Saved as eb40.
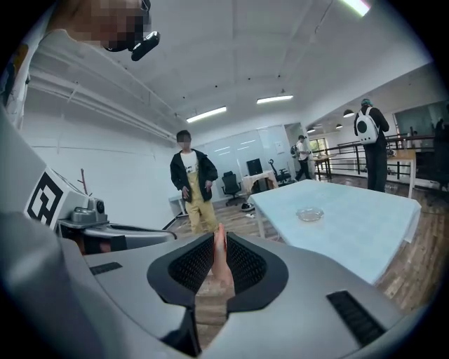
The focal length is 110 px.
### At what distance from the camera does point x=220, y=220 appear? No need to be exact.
2.4 m

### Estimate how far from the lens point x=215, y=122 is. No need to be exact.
3.8 m

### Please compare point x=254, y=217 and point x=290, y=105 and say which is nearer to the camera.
point x=254, y=217

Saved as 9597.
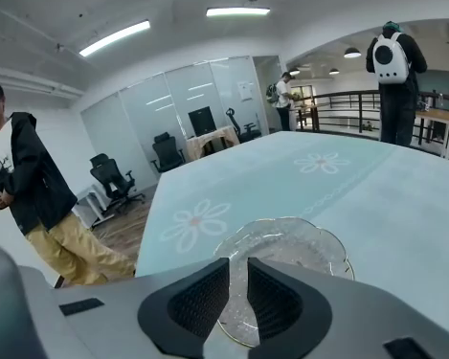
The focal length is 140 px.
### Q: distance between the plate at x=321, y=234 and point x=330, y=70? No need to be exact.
4.9 m

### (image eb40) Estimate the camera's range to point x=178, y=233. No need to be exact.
2.2 m

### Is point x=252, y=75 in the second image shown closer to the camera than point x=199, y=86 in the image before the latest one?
no

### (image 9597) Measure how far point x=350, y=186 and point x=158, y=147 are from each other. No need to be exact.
3.1 m

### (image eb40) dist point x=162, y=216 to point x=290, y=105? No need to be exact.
6.1 m

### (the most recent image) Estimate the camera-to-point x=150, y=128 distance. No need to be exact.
3.0 m

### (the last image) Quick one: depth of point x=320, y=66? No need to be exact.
2.9 m

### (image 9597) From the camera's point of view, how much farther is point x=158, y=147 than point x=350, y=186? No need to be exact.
2.6 m

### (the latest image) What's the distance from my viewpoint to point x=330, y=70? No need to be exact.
2.8 m

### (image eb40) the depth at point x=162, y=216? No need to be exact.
2.6 m

